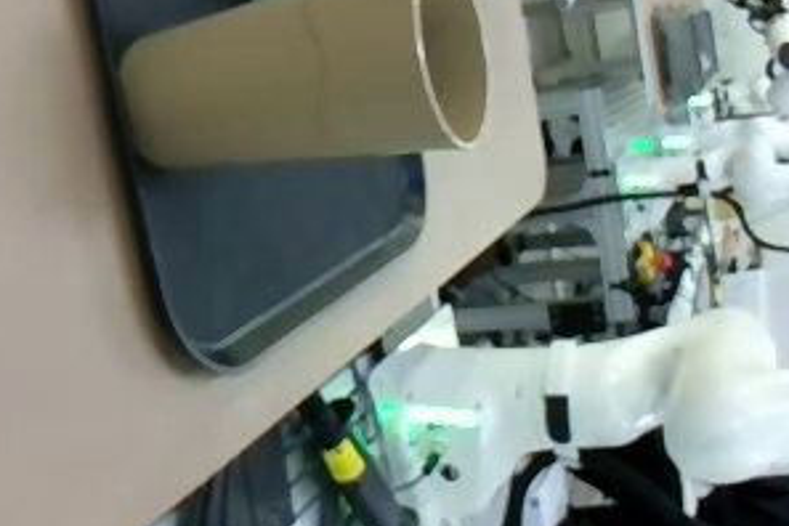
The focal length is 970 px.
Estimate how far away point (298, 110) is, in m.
0.396
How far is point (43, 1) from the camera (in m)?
0.395
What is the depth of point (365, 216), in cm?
66.5
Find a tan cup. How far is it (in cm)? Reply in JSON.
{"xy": [359, 67], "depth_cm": 37.6}
